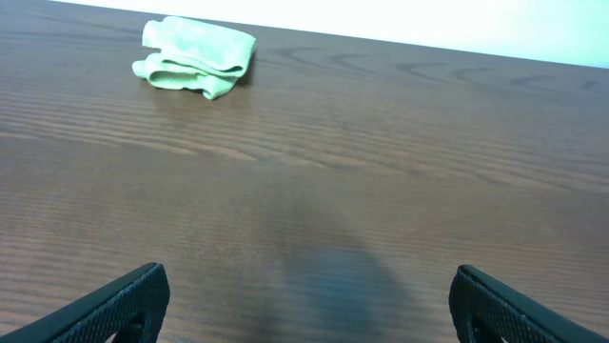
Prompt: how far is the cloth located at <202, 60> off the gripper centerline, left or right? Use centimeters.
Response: Left by 12.6 cm

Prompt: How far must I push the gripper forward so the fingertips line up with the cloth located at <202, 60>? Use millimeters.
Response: 321 mm

